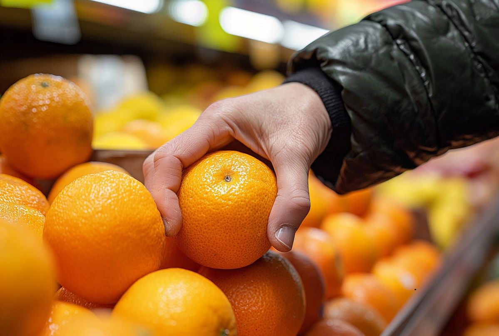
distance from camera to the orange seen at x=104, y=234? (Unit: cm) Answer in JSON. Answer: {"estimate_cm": 37.1}
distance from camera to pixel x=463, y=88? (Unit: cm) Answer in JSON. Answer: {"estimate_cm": 53.9}
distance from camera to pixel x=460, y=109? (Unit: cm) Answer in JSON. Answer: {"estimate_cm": 54.1}
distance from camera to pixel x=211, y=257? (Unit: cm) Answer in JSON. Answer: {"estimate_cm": 41.1}
